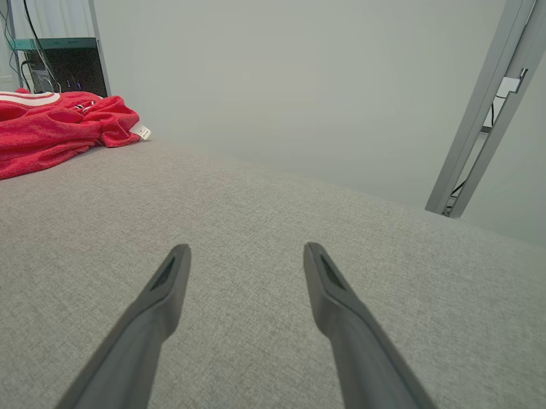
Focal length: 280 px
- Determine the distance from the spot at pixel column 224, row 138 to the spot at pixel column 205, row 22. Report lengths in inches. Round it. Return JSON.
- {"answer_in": 11}
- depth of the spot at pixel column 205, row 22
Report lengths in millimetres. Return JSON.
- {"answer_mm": 669}
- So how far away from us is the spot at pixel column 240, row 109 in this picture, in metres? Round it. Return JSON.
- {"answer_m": 0.71}
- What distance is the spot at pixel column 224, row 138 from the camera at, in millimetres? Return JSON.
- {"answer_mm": 769}
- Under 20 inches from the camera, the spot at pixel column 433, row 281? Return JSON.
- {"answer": true}
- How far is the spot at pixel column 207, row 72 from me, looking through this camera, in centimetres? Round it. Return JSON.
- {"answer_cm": 72}
